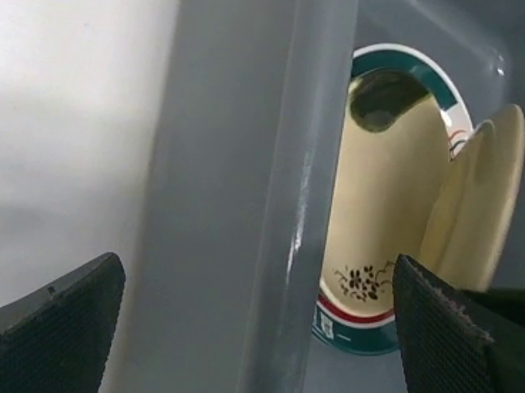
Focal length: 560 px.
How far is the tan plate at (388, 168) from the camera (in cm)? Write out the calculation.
Actual size ≈ 12.7 cm
Edge pixels: (370, 317), (400, 116)
Apparent size = √((400 - 370)² + (317 - 116)²) = 203 px
Depth = focal length · actual size / apparent size = 560 · 12.7 / 203 = 35.0 cm
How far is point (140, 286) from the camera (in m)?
0.271
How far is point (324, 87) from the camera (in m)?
0.161
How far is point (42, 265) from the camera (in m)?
0.253
